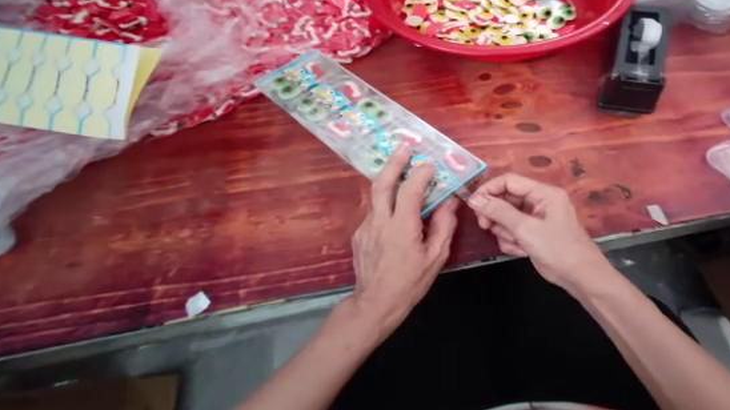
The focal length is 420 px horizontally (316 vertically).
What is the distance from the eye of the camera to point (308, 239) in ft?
1.488

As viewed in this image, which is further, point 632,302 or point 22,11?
point 22,11

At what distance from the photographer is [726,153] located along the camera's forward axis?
0.349 metres

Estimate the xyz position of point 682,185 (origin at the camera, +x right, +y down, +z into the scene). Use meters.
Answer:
(0.306, -0.013, 0.358)

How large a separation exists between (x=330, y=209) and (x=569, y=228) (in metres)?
0.239

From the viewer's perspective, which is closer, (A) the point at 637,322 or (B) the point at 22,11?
(A) the point at 637,322

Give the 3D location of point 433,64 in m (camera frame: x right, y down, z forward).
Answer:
(0.077, -0.226, 0.486)

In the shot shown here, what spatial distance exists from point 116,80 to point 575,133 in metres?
0.437

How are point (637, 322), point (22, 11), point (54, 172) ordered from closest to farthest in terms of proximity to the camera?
point (637, 322) < point (54, 172) < point (22, 11)

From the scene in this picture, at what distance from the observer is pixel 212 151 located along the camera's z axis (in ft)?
1.689

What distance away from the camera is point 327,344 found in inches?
14.08

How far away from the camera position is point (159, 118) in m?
0.495

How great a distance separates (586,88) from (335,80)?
0.282 meters

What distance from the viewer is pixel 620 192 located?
1.231 feet

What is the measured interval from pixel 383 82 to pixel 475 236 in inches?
10.40

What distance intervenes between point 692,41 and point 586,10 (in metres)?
0.148

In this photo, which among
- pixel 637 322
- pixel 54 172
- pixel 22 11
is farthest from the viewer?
pixel 22 11

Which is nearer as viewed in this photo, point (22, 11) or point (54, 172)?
point (54, 172)

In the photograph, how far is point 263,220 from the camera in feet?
1.557

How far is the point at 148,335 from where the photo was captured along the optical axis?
901mm

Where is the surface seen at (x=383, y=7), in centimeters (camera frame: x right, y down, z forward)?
(1.1, -28.5, 42.3)

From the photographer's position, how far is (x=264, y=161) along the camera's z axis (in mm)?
496

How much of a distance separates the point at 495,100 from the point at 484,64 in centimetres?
7.0
